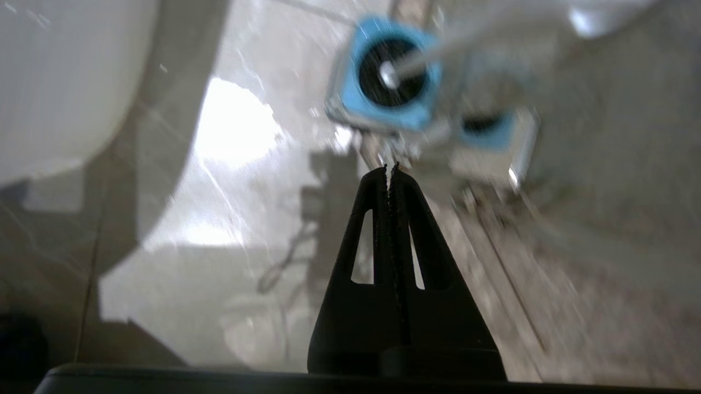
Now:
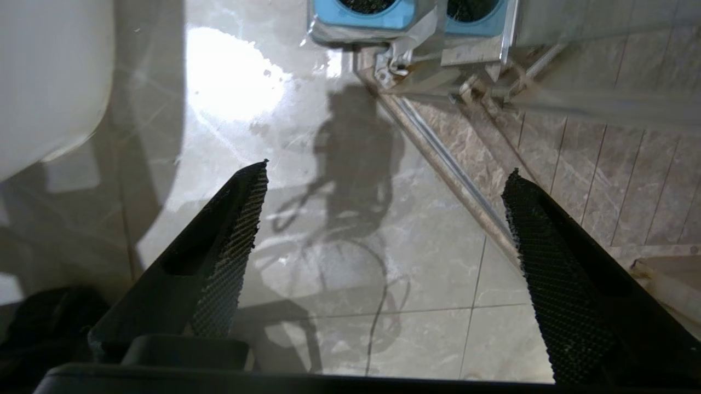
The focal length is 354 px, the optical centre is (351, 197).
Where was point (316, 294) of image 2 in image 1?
[277, 364]
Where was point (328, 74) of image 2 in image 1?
[335, 149]
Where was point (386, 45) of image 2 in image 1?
[395, 135]
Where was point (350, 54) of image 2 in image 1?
[358, 135]
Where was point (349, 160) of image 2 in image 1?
[338, 232]
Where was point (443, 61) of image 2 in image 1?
[455, 171]
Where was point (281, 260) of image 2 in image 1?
[249, 323]
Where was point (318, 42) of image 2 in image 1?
[331, 118]
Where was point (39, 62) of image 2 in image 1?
[62, 87]
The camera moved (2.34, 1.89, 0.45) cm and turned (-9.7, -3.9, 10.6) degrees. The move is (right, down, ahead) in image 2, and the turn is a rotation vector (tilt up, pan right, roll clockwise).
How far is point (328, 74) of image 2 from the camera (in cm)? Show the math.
In image 1: (335, 149)
Lens distortion: small
Without the rotation = (335, 149) rotated by (9.7, 3.9, -10.6) degrees = (344, 88)
Shift in x = 344 - 328 = 16 px
Pixels from centre = 344 - 351 = -7 px
Depth = (focal length * move right - pixels from centre * move ahead) / shift = (354 * 2.34 - (-7) * 0.45) / 16 = (828.36 - (-3.15)) / 16 = 831.51 / 16 = 52.0 cm
